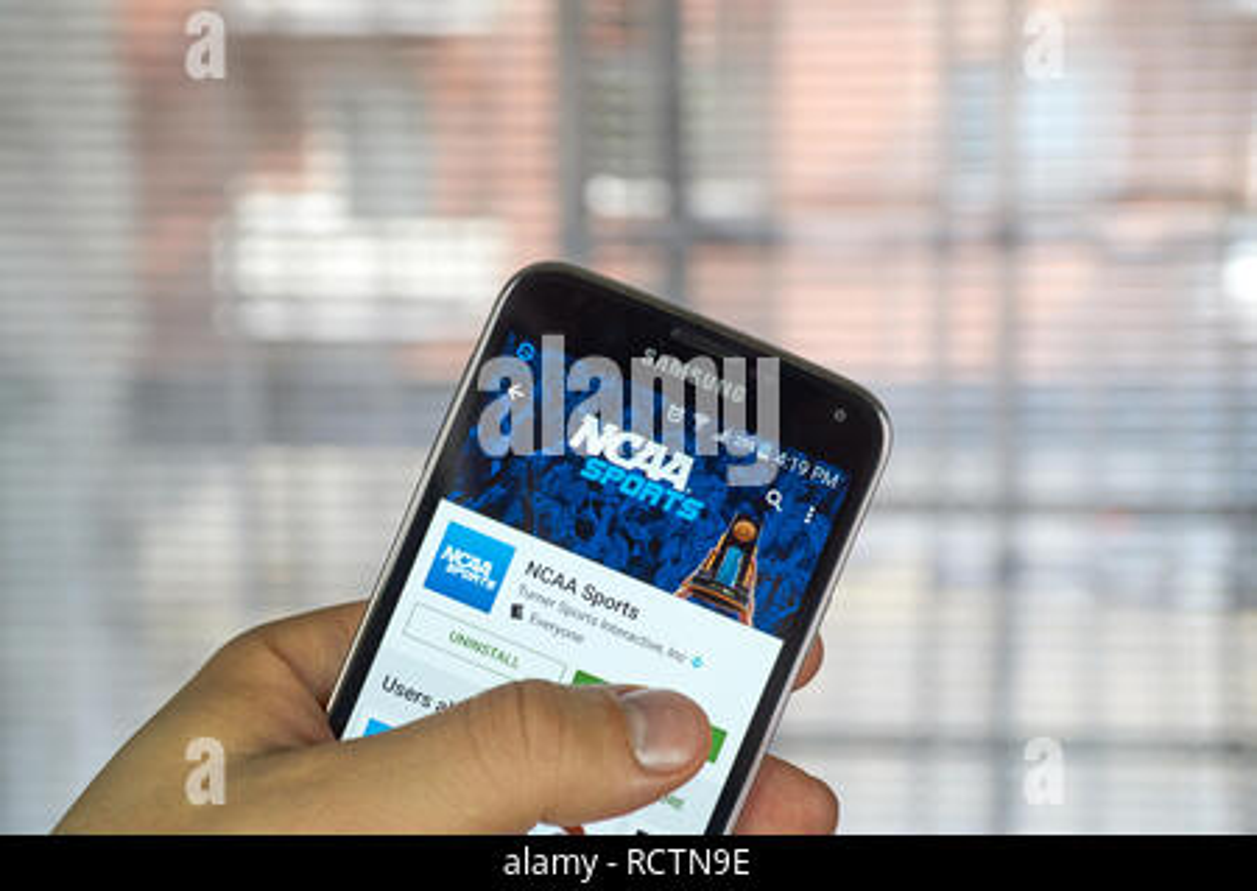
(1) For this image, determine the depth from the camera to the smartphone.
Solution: 30.6 centimetres
